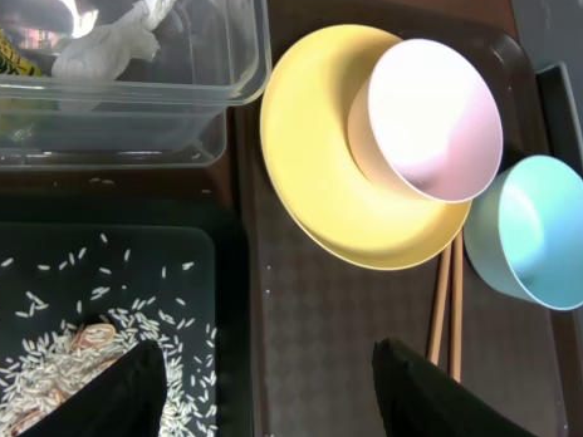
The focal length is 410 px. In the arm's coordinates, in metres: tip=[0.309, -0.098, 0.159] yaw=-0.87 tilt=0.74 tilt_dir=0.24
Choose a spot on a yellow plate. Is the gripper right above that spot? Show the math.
Yellow plate: at (381, 229)
Where the gripper would land: (161, 319)
Offset right in the picture ≈ 0.159 m
Offset up in the picture ≈ 0.065 m
Picture right, in the arm's axes = (cos(yaw), sin(yaw)) = (cos(-0.87), sin(-0.87)) = (0.645, -0.764)
Picture up, in the arm's axes = (-sin(yaw), cos(yaw)) = (0.764, 0.645)
Move = offset right × picture right + offset up × picture up = 0.159 × (0.645, -0.764) + 0.065 × (0.764, 0.645) = (0.152, -0.080) m
Target = tip + move = (0.309, -0.098) + (0.152, -0.080) = (0.461, -0.178) m
Length of the move = √(0.152² + (-0.080)²) = 0.172 m
Lined up (within 0.02 m)? 0.172 ≥ 0.02, so no
